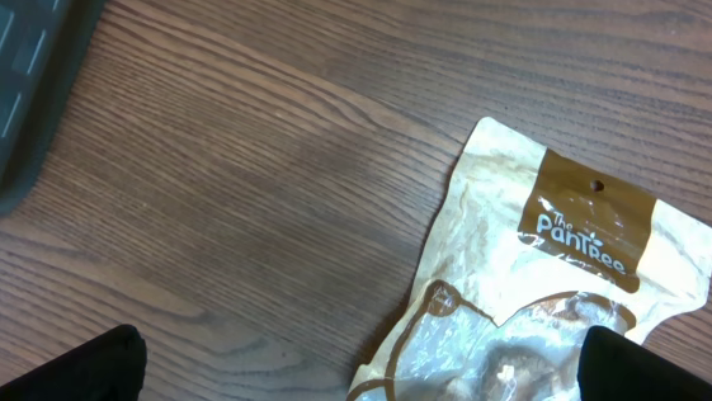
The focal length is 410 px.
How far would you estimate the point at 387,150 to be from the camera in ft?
0.841

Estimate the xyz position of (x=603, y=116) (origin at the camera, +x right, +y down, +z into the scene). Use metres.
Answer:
(0.150, -0.051, 0.249)

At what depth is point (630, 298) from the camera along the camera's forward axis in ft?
0.737

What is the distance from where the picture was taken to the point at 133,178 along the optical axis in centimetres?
26.7

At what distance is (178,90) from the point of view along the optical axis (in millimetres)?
266

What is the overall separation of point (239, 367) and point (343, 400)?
6.9 centimetres

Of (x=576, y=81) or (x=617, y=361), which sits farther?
(x=576, y=81)

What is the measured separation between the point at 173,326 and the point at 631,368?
25.9 centimetres

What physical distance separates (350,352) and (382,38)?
197 millimetres

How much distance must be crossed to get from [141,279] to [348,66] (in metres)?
0.191

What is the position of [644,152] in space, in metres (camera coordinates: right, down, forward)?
(0.174, -0.029, 0.247)

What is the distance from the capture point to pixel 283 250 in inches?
10.22

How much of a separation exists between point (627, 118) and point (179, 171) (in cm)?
28.1

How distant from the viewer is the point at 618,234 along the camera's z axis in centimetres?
22.8

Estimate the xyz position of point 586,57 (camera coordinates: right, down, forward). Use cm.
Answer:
(14.1, -8.7, 25.1)

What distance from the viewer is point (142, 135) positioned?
26.7 cm

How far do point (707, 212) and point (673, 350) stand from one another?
85mm

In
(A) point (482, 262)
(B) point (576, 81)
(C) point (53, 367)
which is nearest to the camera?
(C) point (53, 367)

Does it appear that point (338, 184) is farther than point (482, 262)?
Yes

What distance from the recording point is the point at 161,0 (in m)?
0.268

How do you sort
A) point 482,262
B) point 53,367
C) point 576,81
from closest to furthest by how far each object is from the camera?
point 53,367 < point 482,262 < point 576,81

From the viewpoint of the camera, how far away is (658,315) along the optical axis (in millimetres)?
230

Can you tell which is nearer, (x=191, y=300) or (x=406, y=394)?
(x=406, y=394)
